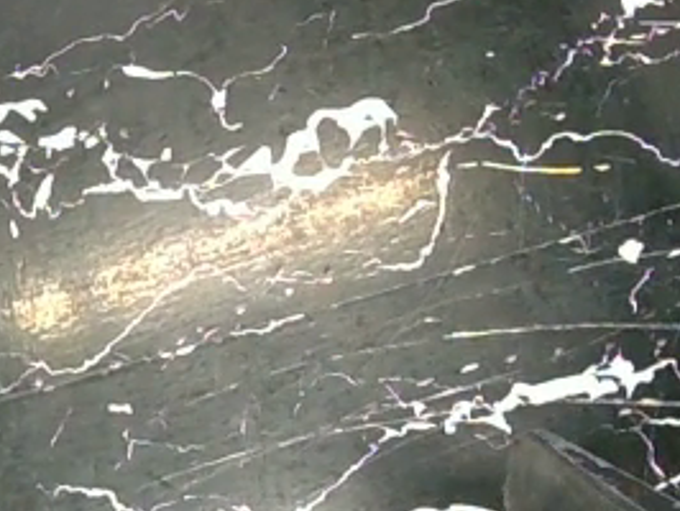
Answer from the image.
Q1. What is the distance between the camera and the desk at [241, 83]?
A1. 34.1 centimetres

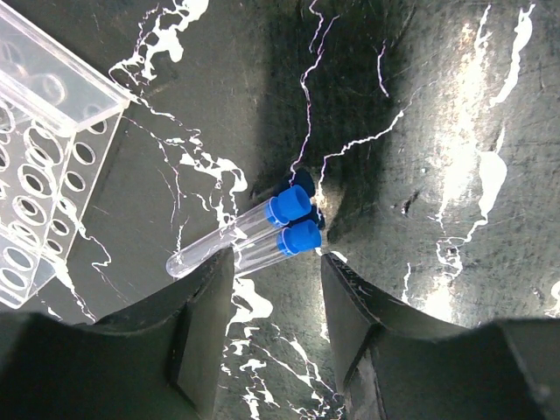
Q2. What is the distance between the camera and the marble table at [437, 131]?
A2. 11.7 centimetres

